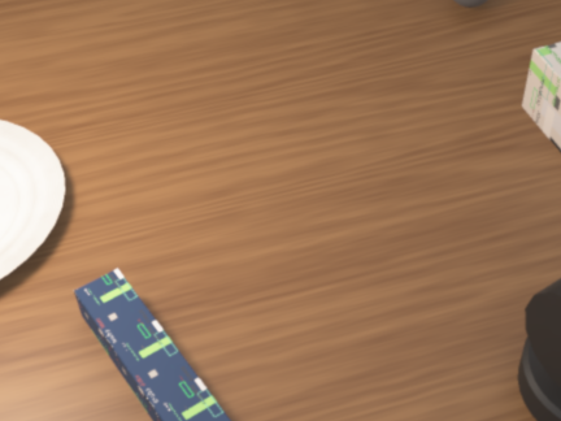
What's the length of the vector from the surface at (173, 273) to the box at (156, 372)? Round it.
0.14 m.
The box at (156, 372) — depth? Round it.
0.75 m.
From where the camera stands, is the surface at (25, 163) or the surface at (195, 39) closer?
The surface at (25, 163).
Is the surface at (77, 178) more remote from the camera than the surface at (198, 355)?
Yep.
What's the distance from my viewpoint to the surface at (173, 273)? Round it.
0.88 m.
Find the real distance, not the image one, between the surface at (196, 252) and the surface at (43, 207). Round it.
0.16 m.
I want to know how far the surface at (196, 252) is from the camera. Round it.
0.89 m.
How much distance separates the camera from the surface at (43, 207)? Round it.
0.92 m.
